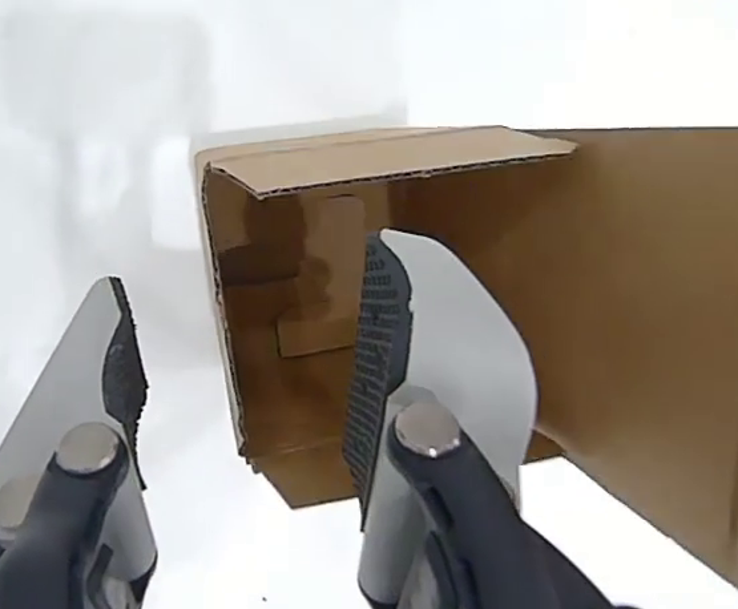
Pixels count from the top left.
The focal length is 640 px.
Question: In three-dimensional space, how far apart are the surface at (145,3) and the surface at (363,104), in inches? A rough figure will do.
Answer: 3 in

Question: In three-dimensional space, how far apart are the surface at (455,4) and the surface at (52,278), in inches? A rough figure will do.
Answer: 7 in

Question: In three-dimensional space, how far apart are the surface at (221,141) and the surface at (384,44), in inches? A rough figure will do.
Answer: 3 in

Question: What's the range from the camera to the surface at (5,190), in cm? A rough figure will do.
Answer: 22 cm

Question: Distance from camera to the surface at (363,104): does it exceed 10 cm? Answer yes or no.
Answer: yes

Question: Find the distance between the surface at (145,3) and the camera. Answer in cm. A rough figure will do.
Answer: 22 cm

